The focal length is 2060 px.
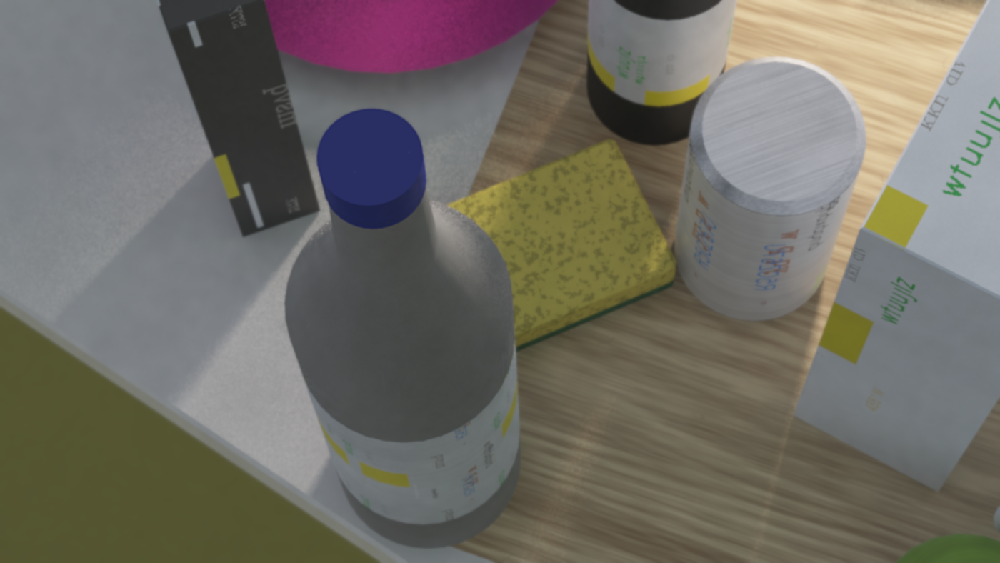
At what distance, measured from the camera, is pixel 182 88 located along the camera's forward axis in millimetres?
924

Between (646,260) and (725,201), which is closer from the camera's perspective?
(725,201)

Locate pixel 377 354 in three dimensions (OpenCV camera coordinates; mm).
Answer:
(-39, 23, 652)

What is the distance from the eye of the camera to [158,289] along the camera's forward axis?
88.9cm

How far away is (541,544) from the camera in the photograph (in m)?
0.844

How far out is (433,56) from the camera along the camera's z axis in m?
0.907

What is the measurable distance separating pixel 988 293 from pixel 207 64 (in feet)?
0.951

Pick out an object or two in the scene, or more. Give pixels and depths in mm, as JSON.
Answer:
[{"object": "sponge", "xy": [573, 241], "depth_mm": 866}]

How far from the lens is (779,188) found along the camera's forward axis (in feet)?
2.514

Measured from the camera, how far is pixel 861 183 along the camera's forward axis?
899 mm

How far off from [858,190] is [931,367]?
17.3 cm

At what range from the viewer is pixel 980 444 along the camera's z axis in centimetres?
85.5

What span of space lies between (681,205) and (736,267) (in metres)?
0.035

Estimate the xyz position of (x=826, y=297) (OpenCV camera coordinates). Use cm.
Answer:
(13.9, 0.7, 88.0)

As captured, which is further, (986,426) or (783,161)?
(986,426)

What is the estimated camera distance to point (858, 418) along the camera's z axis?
0.823m

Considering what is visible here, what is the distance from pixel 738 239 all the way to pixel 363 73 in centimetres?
21.4

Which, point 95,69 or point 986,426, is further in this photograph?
point 95,69
